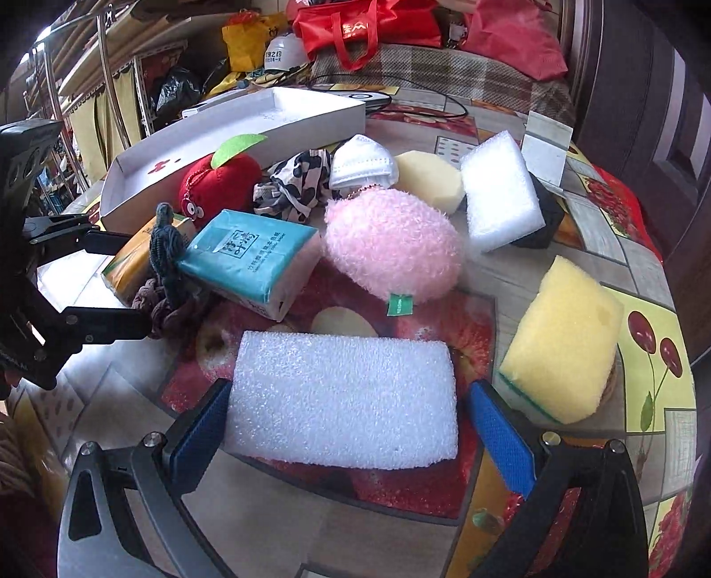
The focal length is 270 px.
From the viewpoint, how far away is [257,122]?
332 millimetres

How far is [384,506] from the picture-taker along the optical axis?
3.41 inches

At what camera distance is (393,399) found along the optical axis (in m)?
0.095

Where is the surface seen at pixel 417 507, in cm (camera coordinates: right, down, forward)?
(2.6, 8.3, 8.5)

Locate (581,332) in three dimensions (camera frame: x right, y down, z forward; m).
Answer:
(0.085, 0.012, 0.075)

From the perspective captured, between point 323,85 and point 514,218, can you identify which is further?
point 323,85

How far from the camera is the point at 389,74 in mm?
541

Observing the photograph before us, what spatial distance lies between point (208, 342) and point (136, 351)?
0.184 feet

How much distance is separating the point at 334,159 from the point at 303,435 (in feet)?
0.554

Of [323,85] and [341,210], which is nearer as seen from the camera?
[341,210]

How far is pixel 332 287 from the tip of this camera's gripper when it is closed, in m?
0.050

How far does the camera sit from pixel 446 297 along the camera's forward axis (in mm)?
145

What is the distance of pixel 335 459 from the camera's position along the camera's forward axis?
0.082m

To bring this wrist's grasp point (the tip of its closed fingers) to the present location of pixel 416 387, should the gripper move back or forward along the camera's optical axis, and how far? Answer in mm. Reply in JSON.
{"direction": "back", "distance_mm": 32}

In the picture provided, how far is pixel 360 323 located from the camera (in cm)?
13.6

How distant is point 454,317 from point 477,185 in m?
0.099

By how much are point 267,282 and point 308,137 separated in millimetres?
204

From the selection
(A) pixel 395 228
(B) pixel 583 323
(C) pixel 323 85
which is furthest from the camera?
(C) pixel 323 85

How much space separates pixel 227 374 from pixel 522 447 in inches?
5.01

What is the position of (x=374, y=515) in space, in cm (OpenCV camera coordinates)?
(0.9, 8.5, 8.4)

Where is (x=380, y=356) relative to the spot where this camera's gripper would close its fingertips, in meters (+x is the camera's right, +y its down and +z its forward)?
(0.010, -0.015, -0.024)

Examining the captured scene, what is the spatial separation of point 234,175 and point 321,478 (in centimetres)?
18.7

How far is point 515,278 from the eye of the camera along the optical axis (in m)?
0.154

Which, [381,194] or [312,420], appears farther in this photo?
[381,194]

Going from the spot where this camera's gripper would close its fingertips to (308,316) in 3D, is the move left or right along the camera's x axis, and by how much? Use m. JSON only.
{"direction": "left", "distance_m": 0.023}

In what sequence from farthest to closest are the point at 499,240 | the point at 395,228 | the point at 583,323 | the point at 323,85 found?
the point at 323,85, the point at 499,240, the point at 395,228, the point at 583,323

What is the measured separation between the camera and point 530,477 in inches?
2.09
